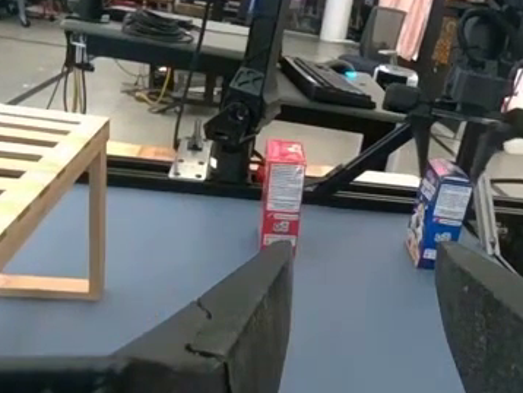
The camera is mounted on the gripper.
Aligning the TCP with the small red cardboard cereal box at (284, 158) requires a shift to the left.
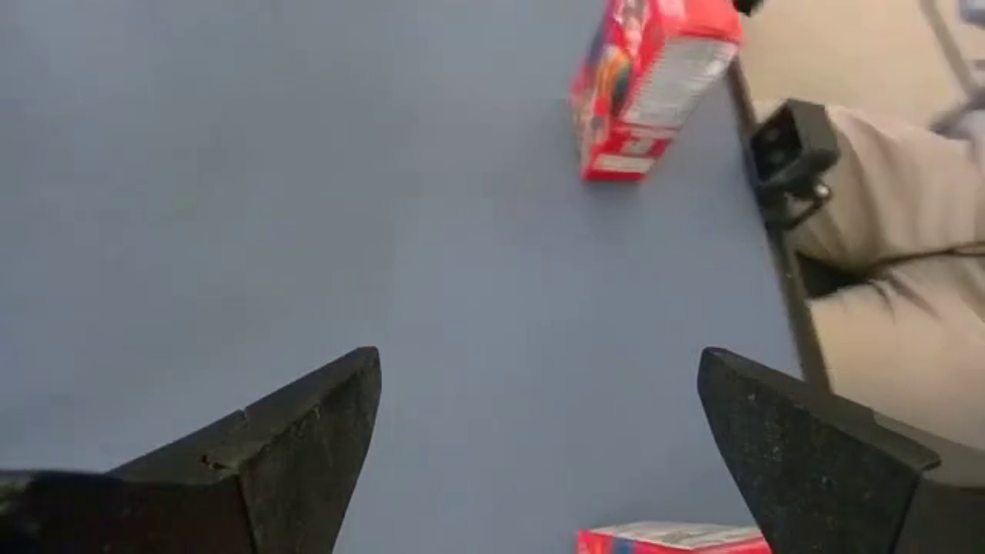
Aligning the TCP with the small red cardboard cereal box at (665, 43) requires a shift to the right.
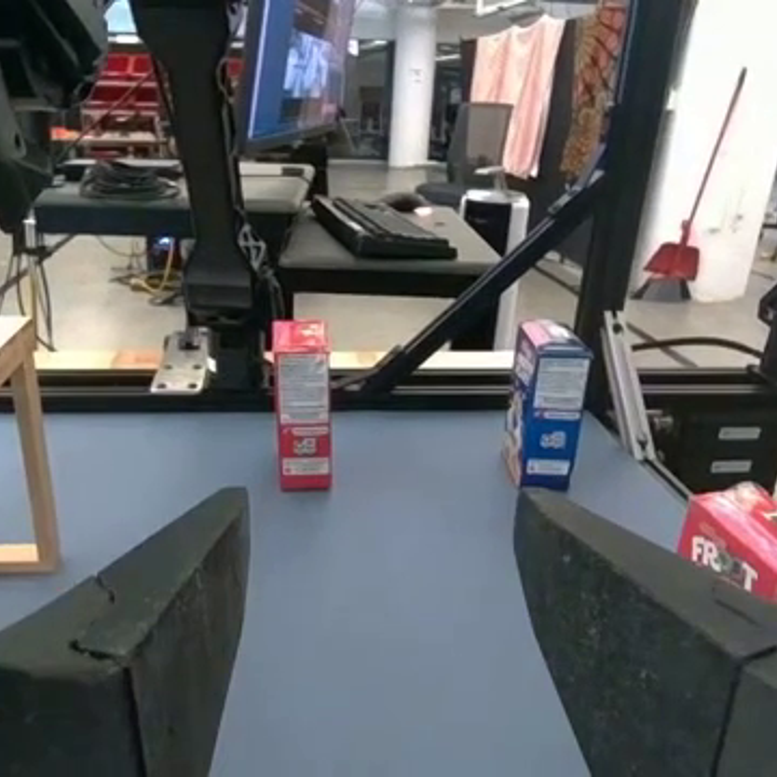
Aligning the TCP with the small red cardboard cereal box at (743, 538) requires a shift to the right.
